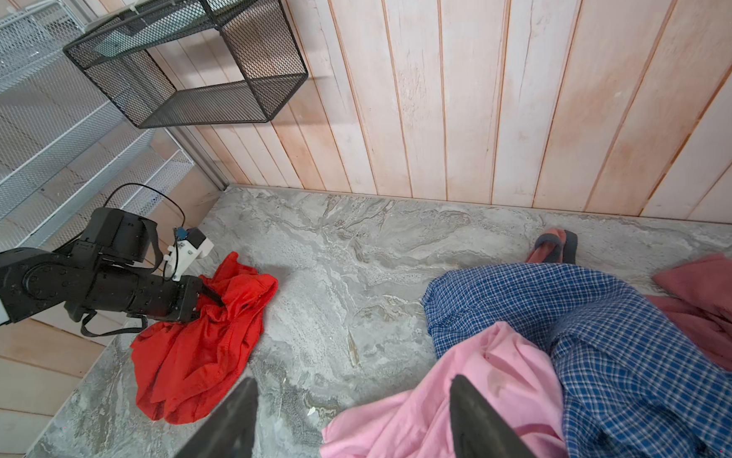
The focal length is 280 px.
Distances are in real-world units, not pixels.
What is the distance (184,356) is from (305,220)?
30.9cm

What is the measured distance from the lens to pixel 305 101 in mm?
507

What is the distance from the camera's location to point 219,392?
0.421 m

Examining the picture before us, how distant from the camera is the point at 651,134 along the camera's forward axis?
0.360 metres

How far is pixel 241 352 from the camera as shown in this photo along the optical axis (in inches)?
17.58

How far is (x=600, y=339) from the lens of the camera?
230 mm

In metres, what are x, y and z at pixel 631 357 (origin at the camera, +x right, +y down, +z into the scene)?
(0.194, 0.088, 0.213)

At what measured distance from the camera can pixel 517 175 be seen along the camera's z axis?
18.25 inches

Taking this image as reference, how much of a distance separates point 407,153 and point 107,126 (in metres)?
0.577

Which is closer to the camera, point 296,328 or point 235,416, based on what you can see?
point 235,416

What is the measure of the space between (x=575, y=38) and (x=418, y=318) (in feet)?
1.205

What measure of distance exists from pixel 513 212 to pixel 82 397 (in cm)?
83.2

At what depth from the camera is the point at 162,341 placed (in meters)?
0.431

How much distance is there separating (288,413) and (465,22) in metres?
0.526

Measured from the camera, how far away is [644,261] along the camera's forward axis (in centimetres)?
38.3

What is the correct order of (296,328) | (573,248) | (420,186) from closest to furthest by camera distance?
(573,248) < (296,328) < (420,186)

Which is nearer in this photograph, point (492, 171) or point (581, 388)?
point (581, 388)

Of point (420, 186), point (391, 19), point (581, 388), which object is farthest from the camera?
point (420, 186)

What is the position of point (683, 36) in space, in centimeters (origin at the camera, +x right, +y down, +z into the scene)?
(31.1, -17.7, 29.2)

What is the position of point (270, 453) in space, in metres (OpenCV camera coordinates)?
(-0.127, 0.278, 0.363)

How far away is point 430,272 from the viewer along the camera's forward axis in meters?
0.455

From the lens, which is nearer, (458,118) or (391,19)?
(391,19)

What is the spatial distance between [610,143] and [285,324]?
0.530 metres
